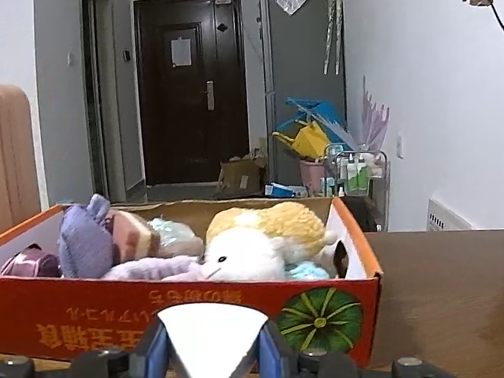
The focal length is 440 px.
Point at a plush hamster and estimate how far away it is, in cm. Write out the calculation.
Location: (242, 254)
Edge pixels: (205, 254), (281, 254)
Size in pixels = 281 - 205 = 76 px
True size: about 5.7 cm
Depth = focal length * true size / size in pixels = 440 * 5.7 / 76 = 33.0 cm
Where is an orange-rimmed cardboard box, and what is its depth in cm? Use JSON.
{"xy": [36, 318], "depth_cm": 29.5}
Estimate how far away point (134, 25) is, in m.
4.438
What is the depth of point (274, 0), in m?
2.654
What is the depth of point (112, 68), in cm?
382.7
